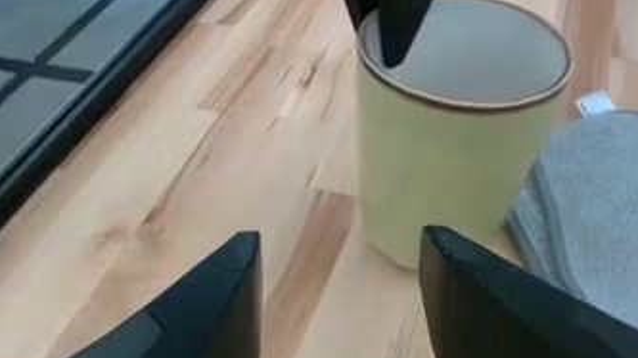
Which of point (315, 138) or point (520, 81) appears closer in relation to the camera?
point (520, 81)

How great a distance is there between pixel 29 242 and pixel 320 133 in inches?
8.24

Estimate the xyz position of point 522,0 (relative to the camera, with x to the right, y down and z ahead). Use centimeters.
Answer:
(17.2, -15.2, 53.1)

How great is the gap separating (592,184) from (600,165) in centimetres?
1.8

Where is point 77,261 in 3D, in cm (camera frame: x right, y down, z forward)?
(-15.1, 5.1, 38.1)

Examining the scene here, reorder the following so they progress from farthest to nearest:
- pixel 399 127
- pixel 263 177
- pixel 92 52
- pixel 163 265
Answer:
pixel 92 52 > pixel 263 177 > pixel 163 265 > pixel 399 127

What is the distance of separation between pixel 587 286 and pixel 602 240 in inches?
1.25

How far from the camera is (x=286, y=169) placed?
42.0 centimetres

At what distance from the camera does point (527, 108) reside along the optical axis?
10.22 inches

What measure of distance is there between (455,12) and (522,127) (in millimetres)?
79

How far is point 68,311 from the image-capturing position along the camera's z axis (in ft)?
1.17

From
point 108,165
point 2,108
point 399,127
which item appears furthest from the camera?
point 2,108

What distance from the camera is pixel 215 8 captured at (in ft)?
1.93

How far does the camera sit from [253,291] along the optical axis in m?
0.09

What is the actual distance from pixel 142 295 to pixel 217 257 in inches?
11.22

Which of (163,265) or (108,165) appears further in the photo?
(108,165)

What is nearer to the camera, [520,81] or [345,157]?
[520,81]

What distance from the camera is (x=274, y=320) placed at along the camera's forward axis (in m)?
0.34

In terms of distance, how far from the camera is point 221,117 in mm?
467

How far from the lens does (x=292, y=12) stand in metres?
0.56

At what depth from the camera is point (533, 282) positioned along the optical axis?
3.35 inches

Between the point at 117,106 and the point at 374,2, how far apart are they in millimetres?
273

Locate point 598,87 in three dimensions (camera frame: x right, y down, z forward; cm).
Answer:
(19.4, -6.4, 44.0)
